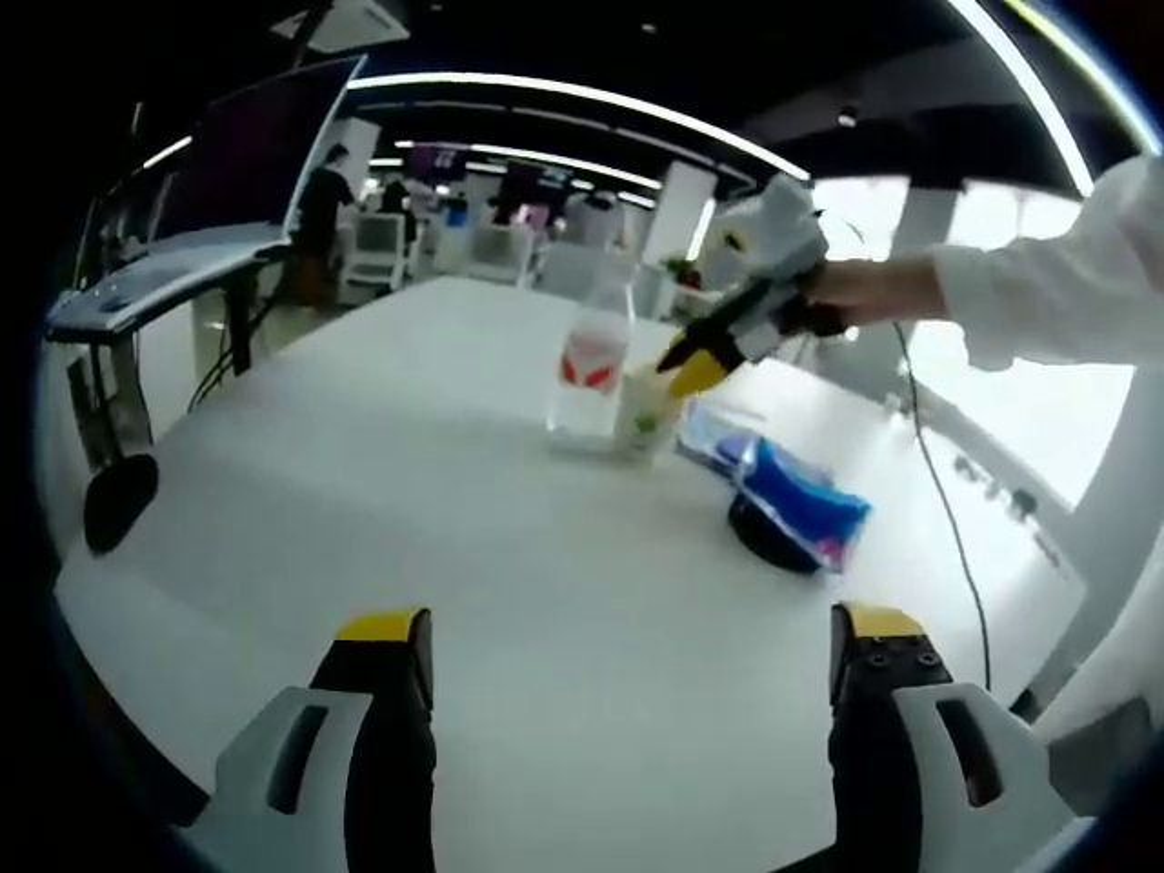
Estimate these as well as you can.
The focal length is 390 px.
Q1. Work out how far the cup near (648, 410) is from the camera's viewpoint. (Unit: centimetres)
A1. The camera is 34.3 centimetres from the cup near (648, 410).

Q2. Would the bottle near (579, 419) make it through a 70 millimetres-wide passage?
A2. Yes

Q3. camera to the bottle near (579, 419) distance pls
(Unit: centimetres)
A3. Somewhere near 34.4 centimetres.

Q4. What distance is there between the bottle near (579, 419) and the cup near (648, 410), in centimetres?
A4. Looks like 6.2 centimetres.

